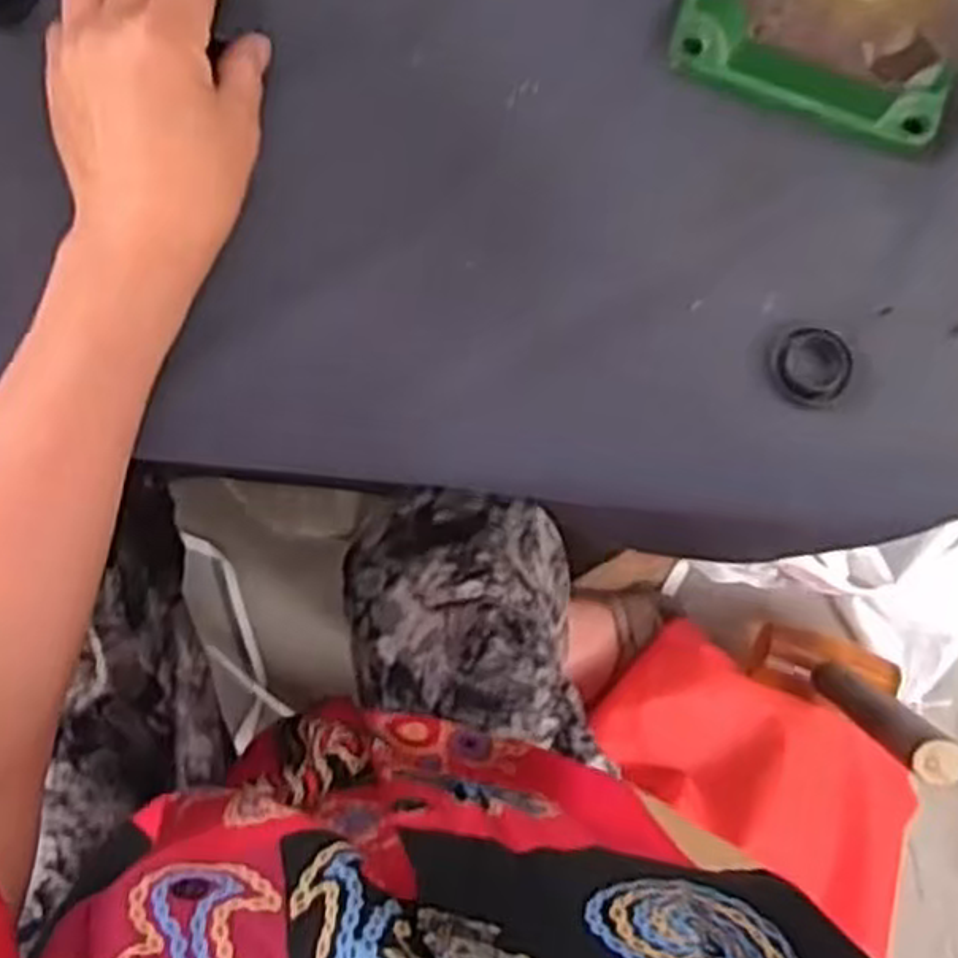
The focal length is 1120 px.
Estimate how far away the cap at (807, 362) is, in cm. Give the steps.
Opposite edges: (771, 366), (853, 366)
True size ≈ 3.4 cm
Size in pixels = 853 - 771 = 82 px
Depth = focal length · true size / size in pixels = 1120 · 3.4 / 82 = 46.4 cm
